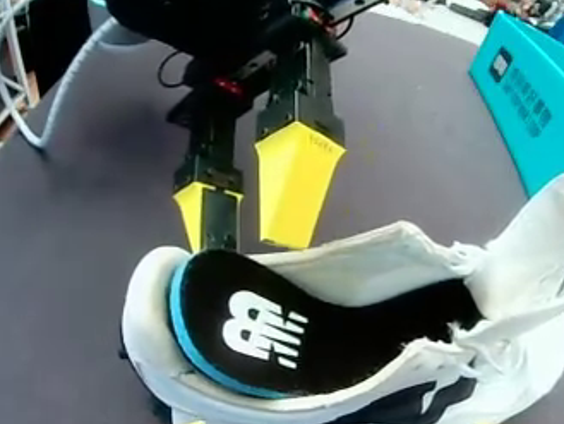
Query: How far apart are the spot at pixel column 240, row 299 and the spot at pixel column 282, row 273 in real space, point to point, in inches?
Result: roughly 1.2 in
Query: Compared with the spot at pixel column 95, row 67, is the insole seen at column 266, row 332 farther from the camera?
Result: no
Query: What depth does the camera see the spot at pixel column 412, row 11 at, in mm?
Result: About 2021 mm.
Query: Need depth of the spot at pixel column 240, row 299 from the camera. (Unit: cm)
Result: Approximately 13.7 cm.
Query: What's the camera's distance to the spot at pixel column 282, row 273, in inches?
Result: Approximately 6.4 in.
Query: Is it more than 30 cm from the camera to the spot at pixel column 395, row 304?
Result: no
